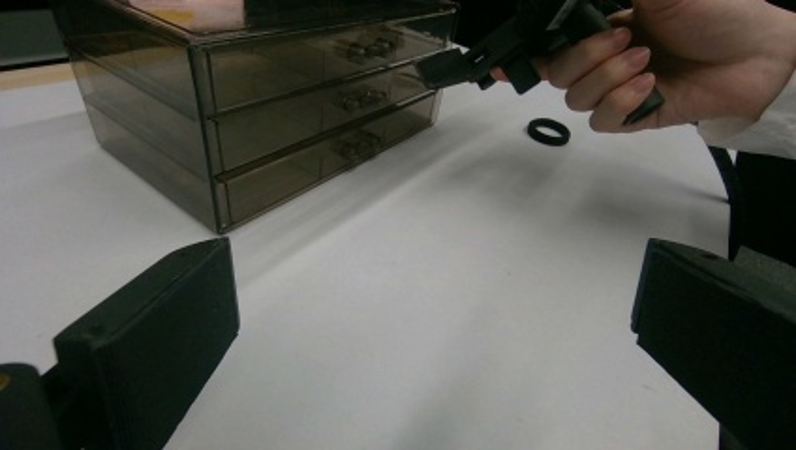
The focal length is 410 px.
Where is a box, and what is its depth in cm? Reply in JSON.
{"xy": [250, 94], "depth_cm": 20.7}
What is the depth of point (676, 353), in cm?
6.9
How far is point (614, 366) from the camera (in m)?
0.205
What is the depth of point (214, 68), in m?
0.185
